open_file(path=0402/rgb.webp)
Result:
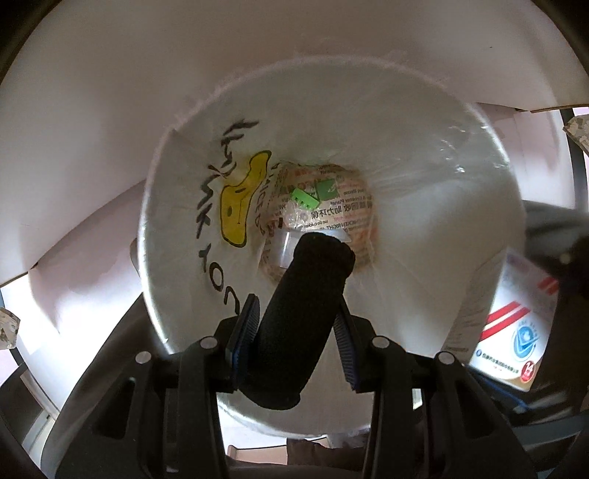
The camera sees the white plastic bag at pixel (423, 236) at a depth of twenty-three centimetres.
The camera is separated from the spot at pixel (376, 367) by seven centimetres.
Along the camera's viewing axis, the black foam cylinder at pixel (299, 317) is nine centimetres out.
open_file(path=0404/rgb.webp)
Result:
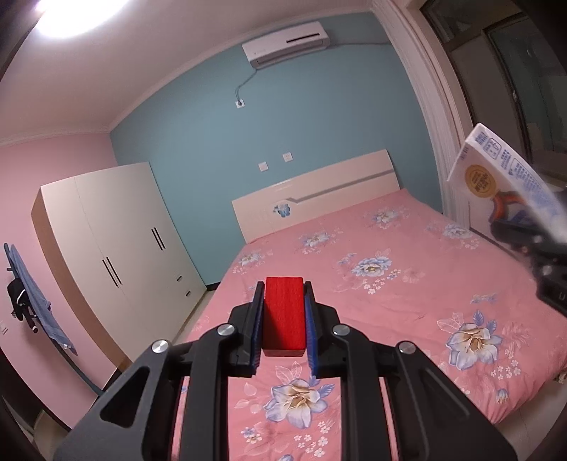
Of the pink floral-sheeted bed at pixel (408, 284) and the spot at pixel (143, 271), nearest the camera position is the pink floral-sheeted bed at pixel (408, 284).
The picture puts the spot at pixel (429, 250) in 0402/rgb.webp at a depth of twenty-two centimetres.
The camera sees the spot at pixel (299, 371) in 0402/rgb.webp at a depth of eight centimetres.
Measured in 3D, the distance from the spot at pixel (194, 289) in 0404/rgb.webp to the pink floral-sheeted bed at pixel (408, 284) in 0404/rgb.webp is two hundred fifty centimetres.
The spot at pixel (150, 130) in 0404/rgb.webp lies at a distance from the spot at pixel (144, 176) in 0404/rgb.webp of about sixty-four centimetres.
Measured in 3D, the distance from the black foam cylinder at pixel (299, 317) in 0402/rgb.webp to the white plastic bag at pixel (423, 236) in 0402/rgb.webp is twenty-one centimetres.
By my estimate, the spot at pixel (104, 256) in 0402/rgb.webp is thirty-six centimetres from the camera.
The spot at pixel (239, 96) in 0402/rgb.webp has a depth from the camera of nine centimetres.
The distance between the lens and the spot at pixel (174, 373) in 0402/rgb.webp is six centimetres.
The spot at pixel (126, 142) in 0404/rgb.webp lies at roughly two hundred twenty-seven centimetres from the camera.
